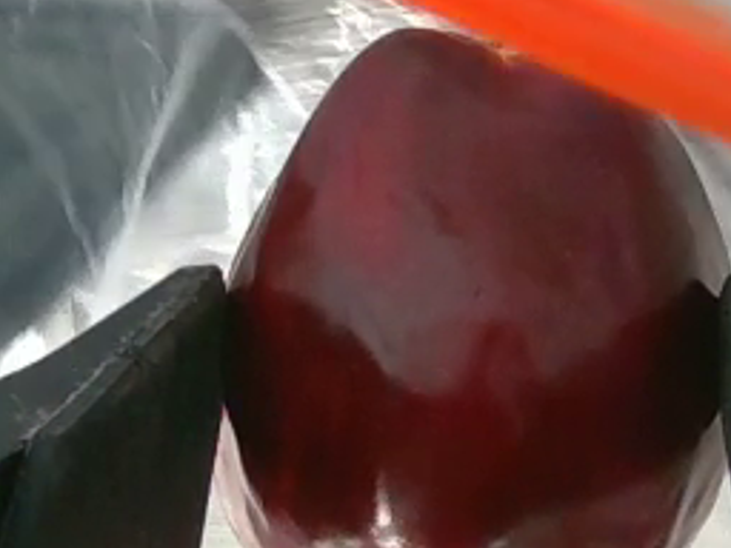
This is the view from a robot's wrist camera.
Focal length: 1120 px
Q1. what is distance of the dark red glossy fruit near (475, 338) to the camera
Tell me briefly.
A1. It's about 12.5 cm away.

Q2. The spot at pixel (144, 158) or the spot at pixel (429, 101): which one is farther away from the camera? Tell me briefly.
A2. The spot at pixel (144, 158) is deeper.

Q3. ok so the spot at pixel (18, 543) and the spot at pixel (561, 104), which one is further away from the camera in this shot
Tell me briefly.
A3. The spot at pixel (561, 104), by depth.

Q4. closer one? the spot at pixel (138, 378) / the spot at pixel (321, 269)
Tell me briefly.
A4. The spot at pixel (138, 378) is the nearer one.

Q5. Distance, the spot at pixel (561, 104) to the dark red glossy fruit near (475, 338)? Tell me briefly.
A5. Best guess: 3.2 cm.

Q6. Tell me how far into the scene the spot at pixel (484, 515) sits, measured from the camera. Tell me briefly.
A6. The depth is 12.6 cm.

